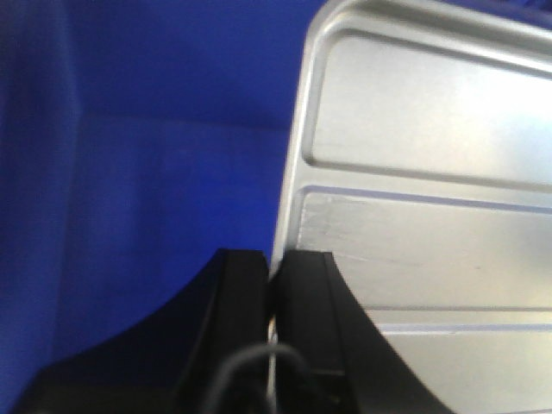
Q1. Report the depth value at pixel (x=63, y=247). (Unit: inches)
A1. 11.6 inches

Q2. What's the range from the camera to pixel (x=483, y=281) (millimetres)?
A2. 166 millimetres

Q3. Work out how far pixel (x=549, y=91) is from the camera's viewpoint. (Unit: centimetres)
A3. 15.3 centimetres

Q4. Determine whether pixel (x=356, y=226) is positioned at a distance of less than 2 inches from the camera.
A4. nope

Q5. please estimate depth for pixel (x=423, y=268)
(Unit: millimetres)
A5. 157 millimetres

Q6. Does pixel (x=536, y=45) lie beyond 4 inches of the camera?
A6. yep

